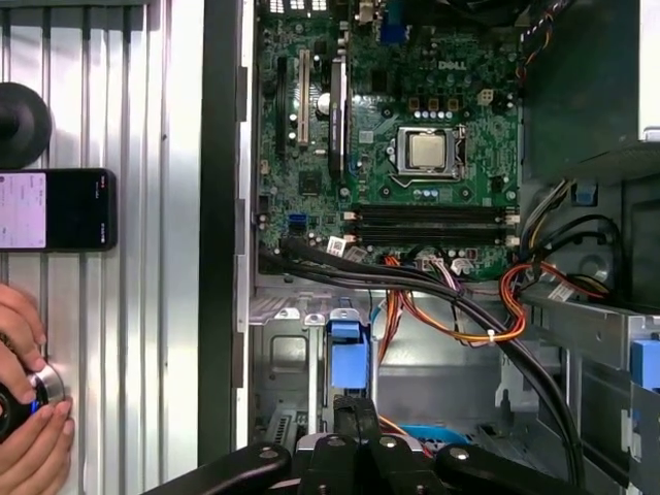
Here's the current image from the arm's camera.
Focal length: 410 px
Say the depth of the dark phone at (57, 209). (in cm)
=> 38.5 centimeters.
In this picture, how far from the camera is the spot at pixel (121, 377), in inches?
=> 15.8 inches.
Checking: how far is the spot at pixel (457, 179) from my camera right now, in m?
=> 0.380 meters.
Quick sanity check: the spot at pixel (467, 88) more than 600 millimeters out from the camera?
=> No.
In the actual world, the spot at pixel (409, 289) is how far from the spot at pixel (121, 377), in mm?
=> 297 millimeters.
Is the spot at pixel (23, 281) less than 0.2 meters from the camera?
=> No.
